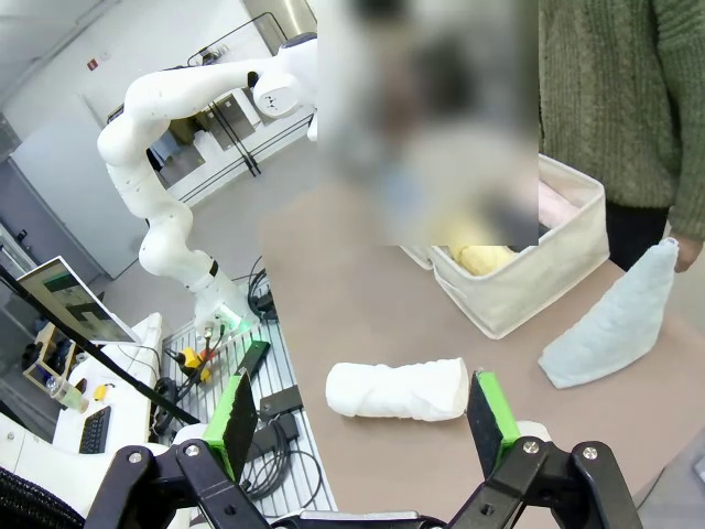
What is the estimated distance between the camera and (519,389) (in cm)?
53.7

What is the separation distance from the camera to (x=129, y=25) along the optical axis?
9.827 feet

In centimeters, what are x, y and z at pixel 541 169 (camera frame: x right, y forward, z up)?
(35.3, 67.5, 20.0)

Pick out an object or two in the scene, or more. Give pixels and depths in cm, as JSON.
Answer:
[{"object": "white roll", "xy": [397, 388], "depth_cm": 54.1}]

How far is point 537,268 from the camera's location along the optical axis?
54.9cm

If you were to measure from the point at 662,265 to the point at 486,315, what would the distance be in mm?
282

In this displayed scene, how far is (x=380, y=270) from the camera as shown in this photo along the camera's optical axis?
0.855 meters

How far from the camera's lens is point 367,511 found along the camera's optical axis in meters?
0.508

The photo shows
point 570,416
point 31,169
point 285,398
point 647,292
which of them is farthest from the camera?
point 31,169

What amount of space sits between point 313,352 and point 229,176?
3985 millimetres

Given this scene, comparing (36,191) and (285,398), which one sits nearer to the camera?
(285,398)

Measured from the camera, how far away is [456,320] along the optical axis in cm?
68.0

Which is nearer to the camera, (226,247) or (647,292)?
(647,292)

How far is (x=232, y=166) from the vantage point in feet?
14.026

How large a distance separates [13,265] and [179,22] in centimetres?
289.8

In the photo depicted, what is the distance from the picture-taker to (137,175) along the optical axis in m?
0.853

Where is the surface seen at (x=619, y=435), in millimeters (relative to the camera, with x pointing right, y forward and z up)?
(352, 414, -212)

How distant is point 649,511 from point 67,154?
5.170 meters
